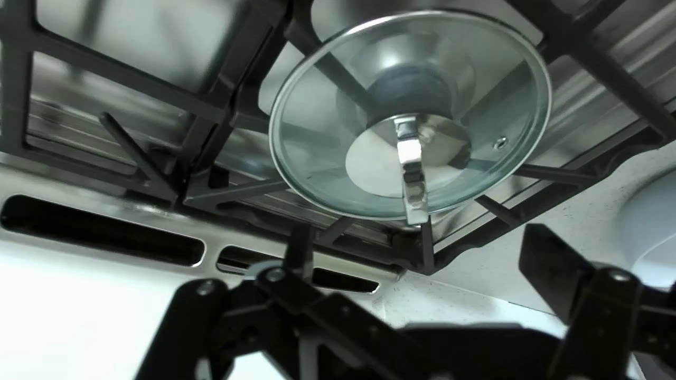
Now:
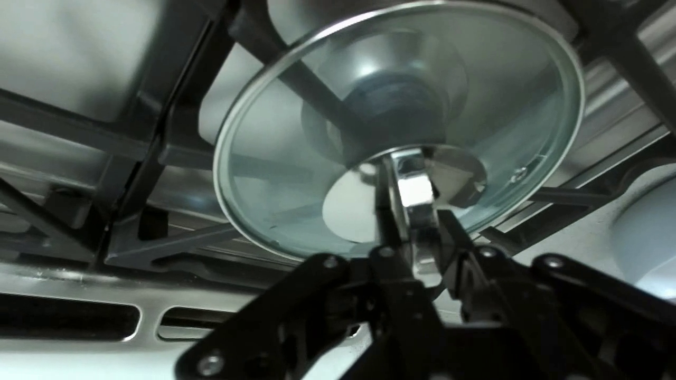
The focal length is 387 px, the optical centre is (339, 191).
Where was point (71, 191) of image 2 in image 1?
[162, 149]
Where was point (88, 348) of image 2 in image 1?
[167, 268]
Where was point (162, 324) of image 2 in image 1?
[220, 258]
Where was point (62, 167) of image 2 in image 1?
[157, 130]
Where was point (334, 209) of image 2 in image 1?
[353, 166]
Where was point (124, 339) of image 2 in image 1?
[192, 265]
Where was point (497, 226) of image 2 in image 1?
[504, 202]
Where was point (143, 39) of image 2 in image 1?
[223, 37]
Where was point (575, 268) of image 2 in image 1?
on the gripper
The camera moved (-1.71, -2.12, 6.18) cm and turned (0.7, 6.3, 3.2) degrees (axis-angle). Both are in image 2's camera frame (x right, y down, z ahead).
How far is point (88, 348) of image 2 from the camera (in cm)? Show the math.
In image 1: (167, 268)
Lens distortion: small
With the camera's turn undone = (167, 268) rotated by (-0.7, -6.3, -3.2) degrees = (118, 289)
Shift in y = 289 − 348 = -59 px
Pixels from centre = 289 − 191 = 98 px
Depth = (focal length × move down − pixels from centre × move ahead) / shift = (387 × (-2.12) − 98 × 6.18) / (-59) = (-820.44 − 605.64) / (-59) = -1426.08 / (-59) = 24.2 cm
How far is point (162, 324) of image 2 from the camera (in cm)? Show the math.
In image 1: (220, 258)
Lens distortion: small
With the camera's turn undone = (220, 258) rotated by (-0.7, -6.3, -3.2) degrees = (176, 274)
Shift in y = 274 − 324 = -50 px
Pixels from centre = 274 − 191 = 83 px
Depth = (focal length × move down − pixels from centre × move ahead) / shift = (387 × (-2.12) − 83 × 6.18) / (-50) = (-820.44 − 512.94) / (-50) = -1333.38 / (-50) = 26.7 cm
